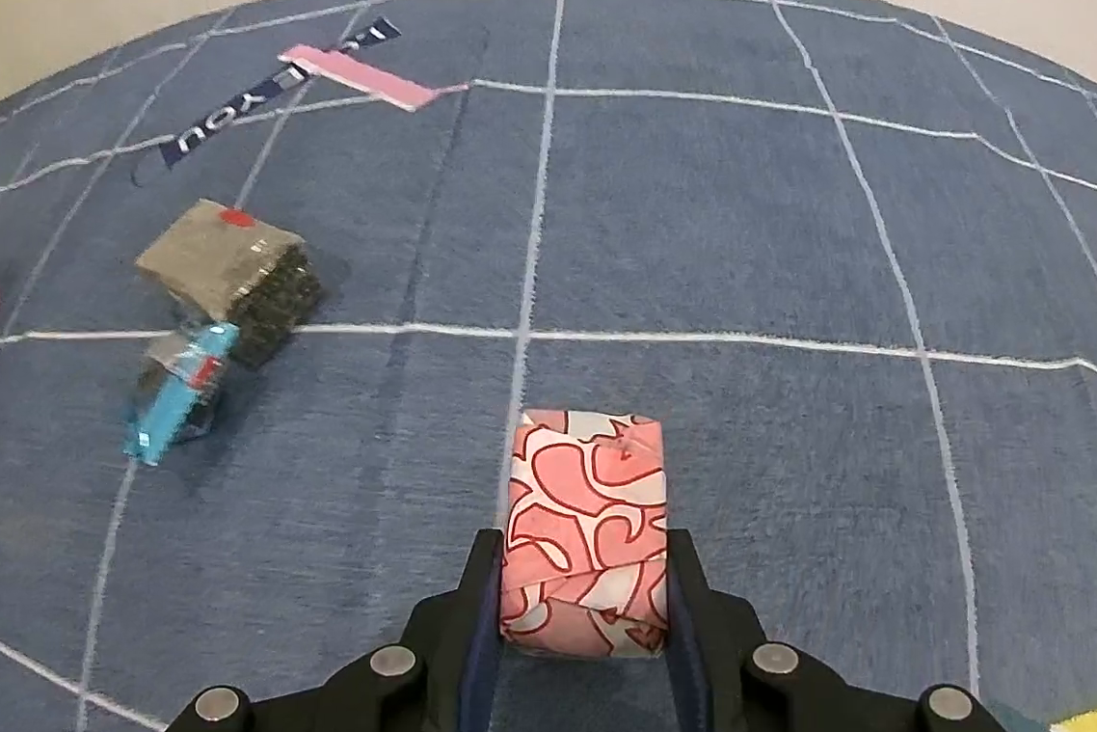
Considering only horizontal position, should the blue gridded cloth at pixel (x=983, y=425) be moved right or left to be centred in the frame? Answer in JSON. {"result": "left"}
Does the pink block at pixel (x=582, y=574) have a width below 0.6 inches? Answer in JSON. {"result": false}
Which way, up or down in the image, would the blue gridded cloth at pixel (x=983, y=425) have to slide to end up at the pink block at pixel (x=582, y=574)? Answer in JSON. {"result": "down"}
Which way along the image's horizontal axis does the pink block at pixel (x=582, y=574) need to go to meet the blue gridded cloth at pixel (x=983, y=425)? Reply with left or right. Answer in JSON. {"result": "right"}
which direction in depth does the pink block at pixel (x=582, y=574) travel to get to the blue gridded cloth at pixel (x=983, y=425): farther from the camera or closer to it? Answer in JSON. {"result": "farther"}
